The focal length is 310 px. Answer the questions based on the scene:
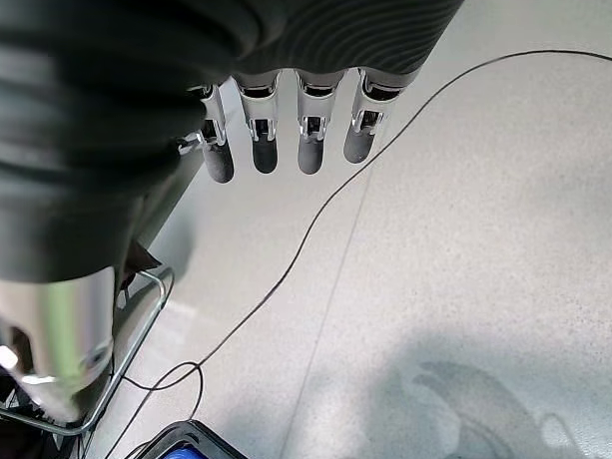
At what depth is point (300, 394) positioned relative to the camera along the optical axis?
2.053ft

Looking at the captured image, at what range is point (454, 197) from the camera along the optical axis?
683mm

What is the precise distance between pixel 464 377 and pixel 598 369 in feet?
0.523

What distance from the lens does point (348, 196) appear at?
87.5 centimetres

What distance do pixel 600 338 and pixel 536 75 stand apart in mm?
588

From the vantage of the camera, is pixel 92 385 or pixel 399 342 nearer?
pixel 92 385

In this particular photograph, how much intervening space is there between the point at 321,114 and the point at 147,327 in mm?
1101

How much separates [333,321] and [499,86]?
668 mm

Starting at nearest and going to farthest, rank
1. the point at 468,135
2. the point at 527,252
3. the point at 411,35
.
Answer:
the point at 411,35
the point at 527,252
the point at 468,135

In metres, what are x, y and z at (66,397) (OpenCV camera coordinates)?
(-0.052, 0.037, 0.064)

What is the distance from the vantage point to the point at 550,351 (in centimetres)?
45.1

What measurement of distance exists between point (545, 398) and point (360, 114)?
493 millimetres

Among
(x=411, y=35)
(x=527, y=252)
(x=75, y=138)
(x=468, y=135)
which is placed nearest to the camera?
(x=75, y=138)

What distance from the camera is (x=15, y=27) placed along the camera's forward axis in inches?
1.29

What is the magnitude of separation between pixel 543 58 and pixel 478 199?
388mm

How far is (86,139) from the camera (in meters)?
0.039

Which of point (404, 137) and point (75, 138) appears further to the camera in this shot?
point (404, 137)

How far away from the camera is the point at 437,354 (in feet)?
1.734

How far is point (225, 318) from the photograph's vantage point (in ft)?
2.848

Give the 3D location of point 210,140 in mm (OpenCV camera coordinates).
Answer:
(-44, -41, 144)

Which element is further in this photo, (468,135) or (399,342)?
(468,135)

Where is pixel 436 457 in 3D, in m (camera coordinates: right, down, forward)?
(0.191, 0.335, 0.457)

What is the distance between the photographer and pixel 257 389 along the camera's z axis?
0.687 meters
